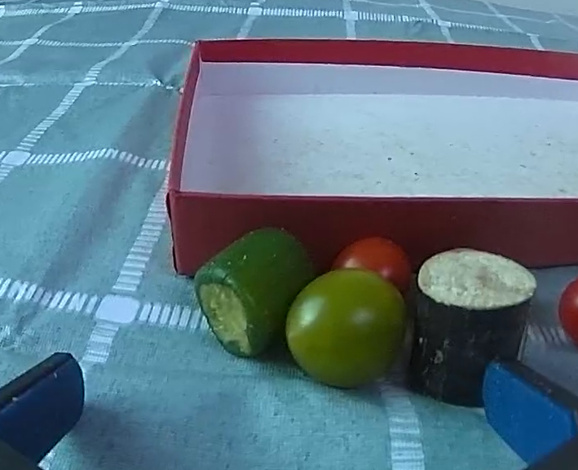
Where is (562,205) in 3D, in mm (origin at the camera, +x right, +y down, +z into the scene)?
(100, -10, 206)

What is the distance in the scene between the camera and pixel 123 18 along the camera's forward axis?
521mm

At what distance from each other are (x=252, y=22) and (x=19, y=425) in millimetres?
475

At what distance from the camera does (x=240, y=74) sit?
0.361 metres

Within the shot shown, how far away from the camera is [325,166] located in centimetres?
29.1

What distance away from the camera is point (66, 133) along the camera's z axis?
0.315 metres

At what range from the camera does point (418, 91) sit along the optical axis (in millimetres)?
374

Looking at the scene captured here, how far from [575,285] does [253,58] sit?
242mm

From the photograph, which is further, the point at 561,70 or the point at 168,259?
the point at 561,70

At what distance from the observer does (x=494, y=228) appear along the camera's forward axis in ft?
0.693

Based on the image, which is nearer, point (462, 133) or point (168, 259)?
point (168, 259)

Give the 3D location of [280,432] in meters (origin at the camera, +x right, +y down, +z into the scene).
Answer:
(-0.002, 0.052, 0.154)

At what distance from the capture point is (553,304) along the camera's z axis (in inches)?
8.21

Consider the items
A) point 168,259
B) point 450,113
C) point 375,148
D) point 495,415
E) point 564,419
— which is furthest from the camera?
point 450,113

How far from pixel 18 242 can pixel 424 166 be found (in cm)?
19.1

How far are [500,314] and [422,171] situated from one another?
14.7cm

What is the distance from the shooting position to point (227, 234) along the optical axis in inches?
8.12

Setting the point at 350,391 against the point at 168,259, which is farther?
the point at 168,259

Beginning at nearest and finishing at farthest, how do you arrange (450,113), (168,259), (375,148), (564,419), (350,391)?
(564,419), (350,391), (168,259), (375,148), (450,113)

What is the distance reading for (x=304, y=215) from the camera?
20.2 cm

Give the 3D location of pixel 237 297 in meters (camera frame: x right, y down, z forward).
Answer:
(-0.014, 0.018, 0.170)

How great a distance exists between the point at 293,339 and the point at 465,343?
0.047 m

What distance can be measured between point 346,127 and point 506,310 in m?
0.194
